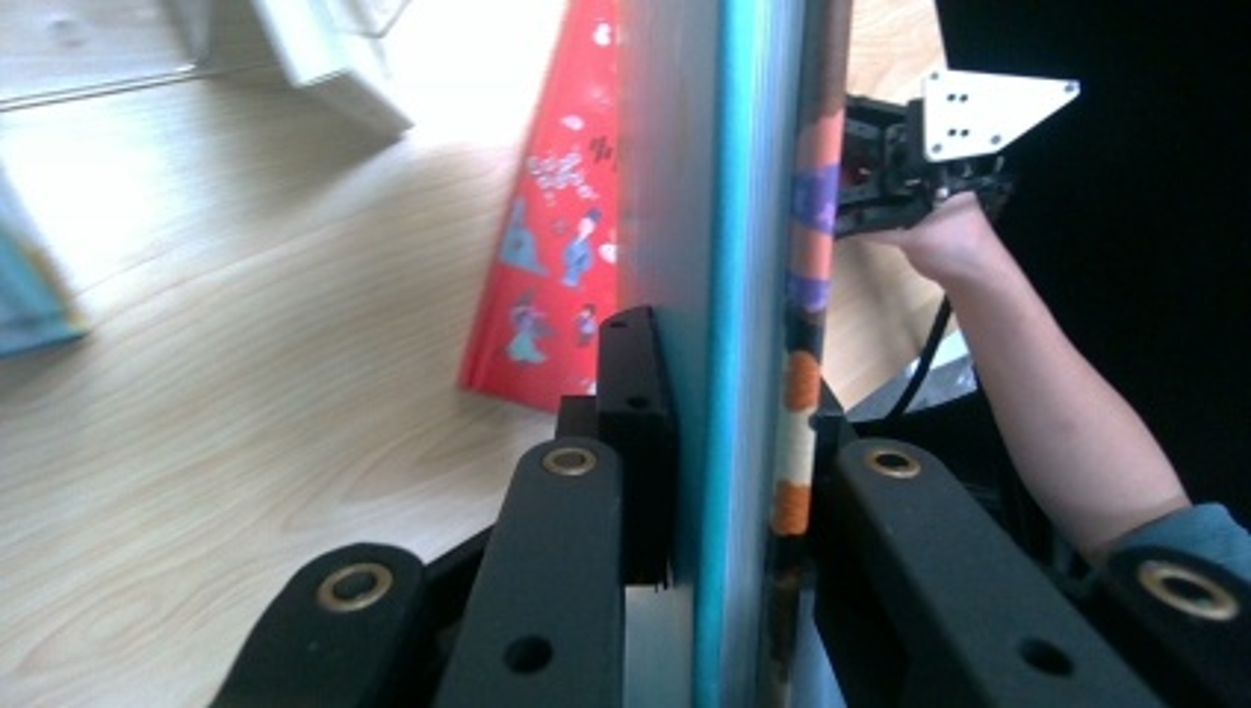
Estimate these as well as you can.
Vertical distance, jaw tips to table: 24.5 centimetres
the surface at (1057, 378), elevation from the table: 13.1 centimetres
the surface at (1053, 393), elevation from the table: 12.8 centimetres
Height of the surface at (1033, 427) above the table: 11.3 centimetres
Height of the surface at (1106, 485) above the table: 15.2 centimetres
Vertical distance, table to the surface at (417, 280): 0.0 centimetres
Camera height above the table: 33.1 centimetres
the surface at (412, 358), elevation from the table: 0.0 centimetres
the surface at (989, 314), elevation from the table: 10.3 centimetres
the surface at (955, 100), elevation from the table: 13.5 centimetres
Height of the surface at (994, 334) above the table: 10.2 centimetres
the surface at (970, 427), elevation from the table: 3.3 centimetres
